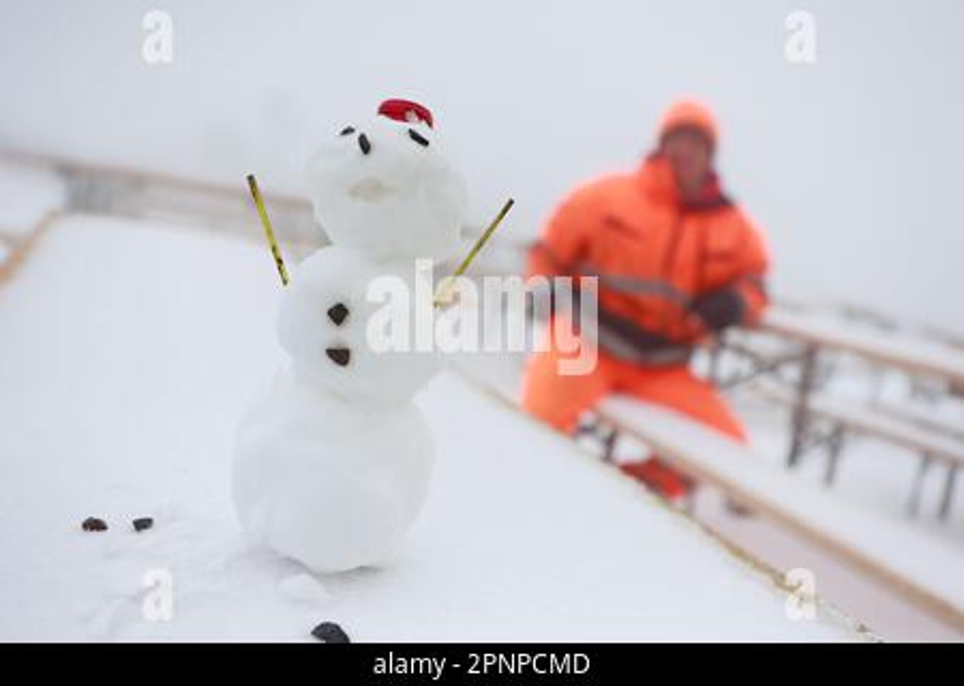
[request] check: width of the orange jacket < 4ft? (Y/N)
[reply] Y
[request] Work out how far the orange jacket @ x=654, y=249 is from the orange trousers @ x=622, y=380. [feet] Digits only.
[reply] 1.3
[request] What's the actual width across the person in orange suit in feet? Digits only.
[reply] 2.3
